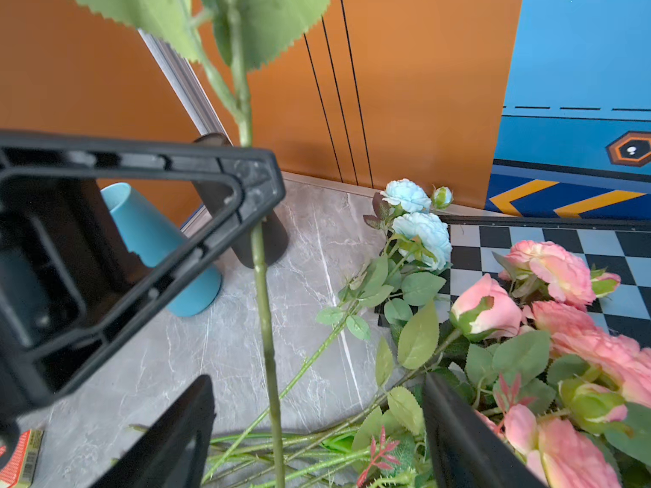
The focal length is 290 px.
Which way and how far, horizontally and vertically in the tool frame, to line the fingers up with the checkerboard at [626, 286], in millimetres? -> right: 326mm, then down: 102mm
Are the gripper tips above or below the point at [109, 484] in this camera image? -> above
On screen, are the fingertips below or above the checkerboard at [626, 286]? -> below
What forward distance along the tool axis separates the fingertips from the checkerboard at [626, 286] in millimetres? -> about 185mm
